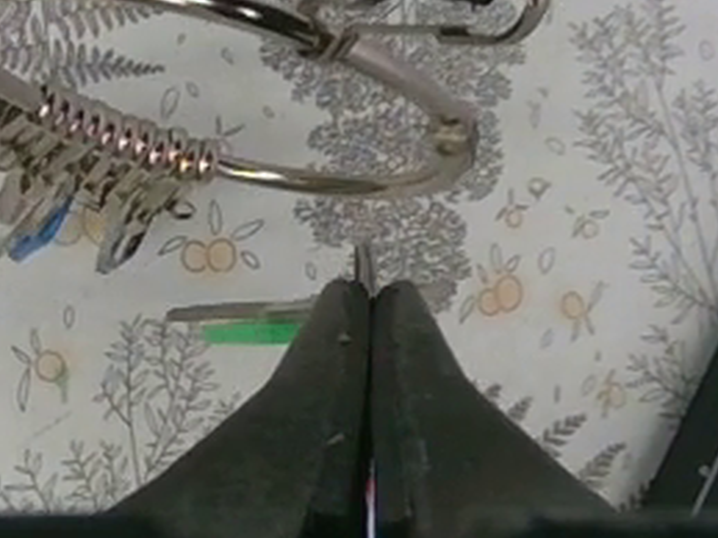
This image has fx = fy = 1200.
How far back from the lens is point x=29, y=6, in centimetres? In camera coordinates, point x=29, y=6 has a depth of 34 cm.
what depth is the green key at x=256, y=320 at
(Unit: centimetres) From where the picture was taken, the green key at x=256, y=320 is about 36 cm away.
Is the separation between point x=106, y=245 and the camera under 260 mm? No
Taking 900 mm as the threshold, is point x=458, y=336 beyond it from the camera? No
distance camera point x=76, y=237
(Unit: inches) Point x=76, y=237 appears at a camera distance of 14 in.
